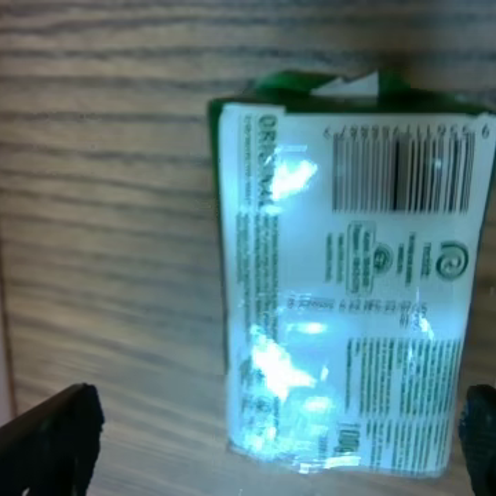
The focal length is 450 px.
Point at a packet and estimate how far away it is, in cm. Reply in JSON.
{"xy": [356, 159], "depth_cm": 8.3}
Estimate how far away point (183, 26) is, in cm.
10.7
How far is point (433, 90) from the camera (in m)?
0.101
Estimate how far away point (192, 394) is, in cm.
15.1
